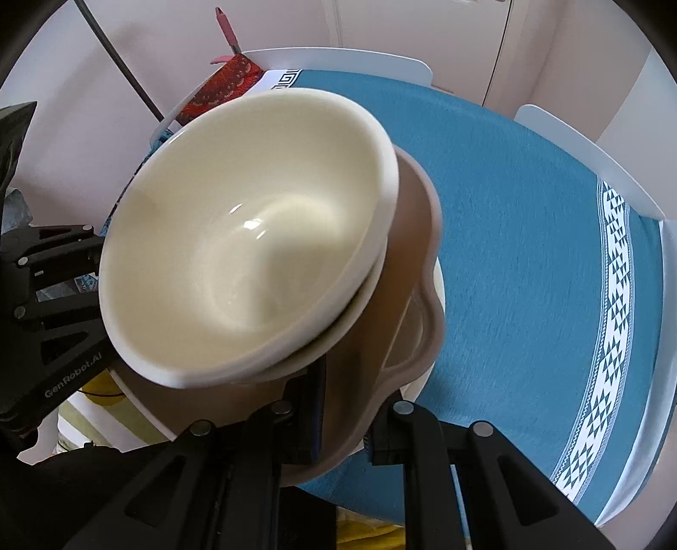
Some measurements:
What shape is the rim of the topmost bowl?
Round
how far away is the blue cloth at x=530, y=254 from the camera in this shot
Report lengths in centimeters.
16.9cm
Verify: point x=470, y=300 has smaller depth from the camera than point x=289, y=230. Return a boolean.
false
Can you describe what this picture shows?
A black gripper is next to a stack of cream and tan dishes on a table with a blue cloth.
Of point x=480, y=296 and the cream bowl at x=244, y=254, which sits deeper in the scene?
point x=480, y=296
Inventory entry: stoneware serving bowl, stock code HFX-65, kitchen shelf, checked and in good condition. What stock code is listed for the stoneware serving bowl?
The stock code listed is HFX-65.
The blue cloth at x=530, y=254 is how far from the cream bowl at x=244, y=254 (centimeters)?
20.6cm
